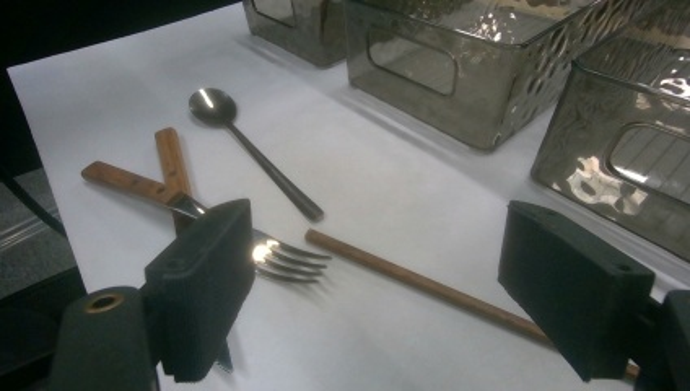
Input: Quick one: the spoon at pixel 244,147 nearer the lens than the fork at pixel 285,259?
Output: no
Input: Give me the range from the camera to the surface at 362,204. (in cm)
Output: 22.1 centimeters
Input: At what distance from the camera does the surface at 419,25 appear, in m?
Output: 0.227 meters
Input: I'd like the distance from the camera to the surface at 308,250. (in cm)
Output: 20.0 centimeters
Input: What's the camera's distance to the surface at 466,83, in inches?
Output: 8.8 inches
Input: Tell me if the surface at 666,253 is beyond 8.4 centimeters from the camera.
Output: yes
